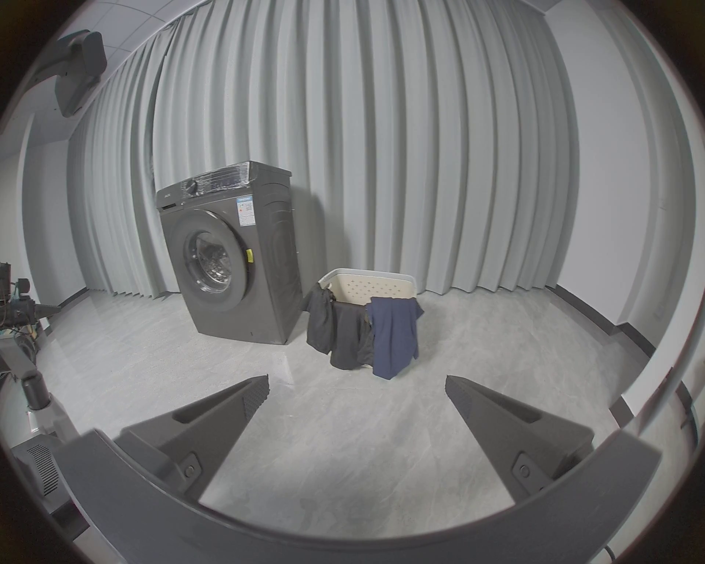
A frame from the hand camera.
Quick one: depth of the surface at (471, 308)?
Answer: 1166 millimeters
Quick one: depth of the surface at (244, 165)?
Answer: 560 millimeters
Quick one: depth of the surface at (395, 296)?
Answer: 862 millimeters
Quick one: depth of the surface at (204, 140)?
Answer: 936 millimeters
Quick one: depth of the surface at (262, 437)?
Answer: 487 millimeters
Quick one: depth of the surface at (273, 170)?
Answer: 731 millimeters
